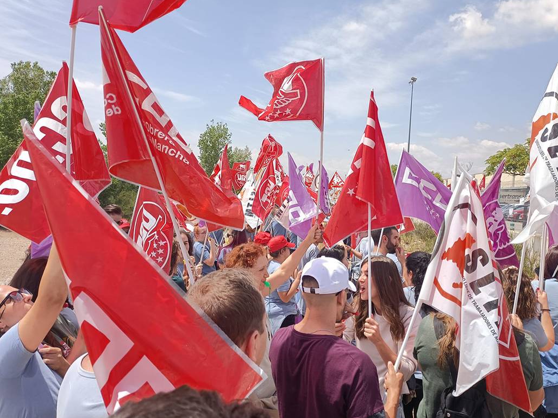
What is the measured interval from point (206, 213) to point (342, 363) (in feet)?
5.81

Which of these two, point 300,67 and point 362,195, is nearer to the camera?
point 362,195

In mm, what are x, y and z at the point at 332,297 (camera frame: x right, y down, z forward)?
(305, 505, 2363)

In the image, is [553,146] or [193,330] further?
[553,146]

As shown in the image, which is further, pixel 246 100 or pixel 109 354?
pixel 246 100

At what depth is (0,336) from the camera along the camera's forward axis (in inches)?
84.4

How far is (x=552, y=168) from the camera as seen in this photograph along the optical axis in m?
3.56

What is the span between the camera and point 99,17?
288 cm

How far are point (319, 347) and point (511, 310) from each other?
1.90 meters

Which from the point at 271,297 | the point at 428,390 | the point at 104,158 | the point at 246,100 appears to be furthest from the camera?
the point at 246,100

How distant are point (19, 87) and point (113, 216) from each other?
40.8m

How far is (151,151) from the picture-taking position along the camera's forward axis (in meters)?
2.99

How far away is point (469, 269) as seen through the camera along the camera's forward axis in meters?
2.54

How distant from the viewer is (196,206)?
335 cm

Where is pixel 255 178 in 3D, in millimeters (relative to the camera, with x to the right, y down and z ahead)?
(-574, -738, 10138)

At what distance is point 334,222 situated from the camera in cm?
407

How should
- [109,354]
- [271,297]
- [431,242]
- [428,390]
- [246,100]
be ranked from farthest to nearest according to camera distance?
[431,242] → [246,100] → [271,297] → [428,390] → [109,354]

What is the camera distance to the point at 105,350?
1.51 metres

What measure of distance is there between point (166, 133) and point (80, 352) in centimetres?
169

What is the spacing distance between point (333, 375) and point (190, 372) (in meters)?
0.82

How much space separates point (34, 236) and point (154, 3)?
80.6 inches

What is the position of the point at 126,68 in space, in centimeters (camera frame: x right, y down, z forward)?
(-115, -107, 321)

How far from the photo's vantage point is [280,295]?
4.49 meters
